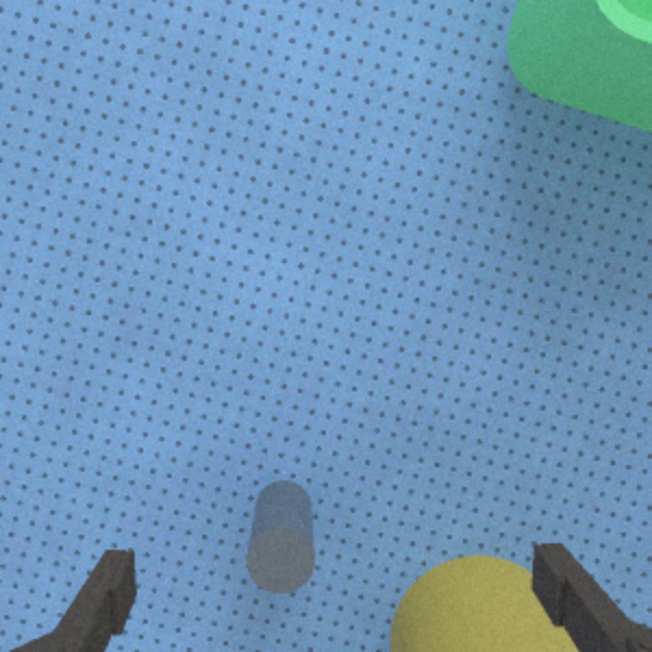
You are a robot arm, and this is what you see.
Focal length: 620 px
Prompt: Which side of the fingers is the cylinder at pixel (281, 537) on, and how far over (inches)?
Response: Left: 0.6 inches

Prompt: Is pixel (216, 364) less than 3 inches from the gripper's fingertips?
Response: Nope

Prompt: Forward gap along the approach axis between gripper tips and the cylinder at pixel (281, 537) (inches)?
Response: 3.0 inches

